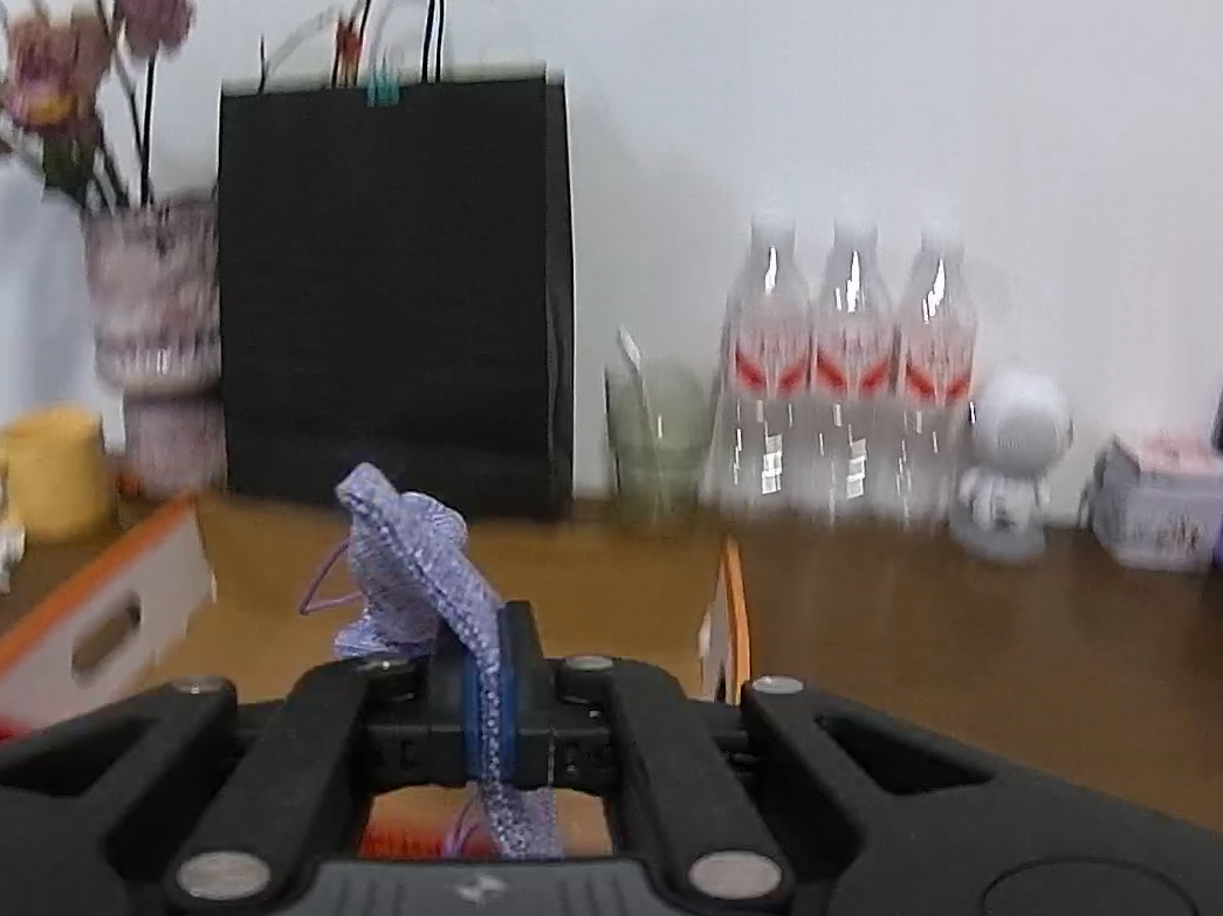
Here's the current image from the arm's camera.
If objects are stored in an array ordered by image column, with index 0 at the left, which gets index 0: the yellow mug located at x=48, y=466 or the bottle located at x=770, y=307?
Answer: the yellow mug
In a per-half count of items, which half's total, right or left, does the yellow mug located at x=48, y=466 not add to?
Answer: right
One person says the bottle located at x=770, y=307 is left of the white figurine located at x=1017, y=418 in the camera view; another says right. Which word did the mistaken person use: right or left?
Answer: right
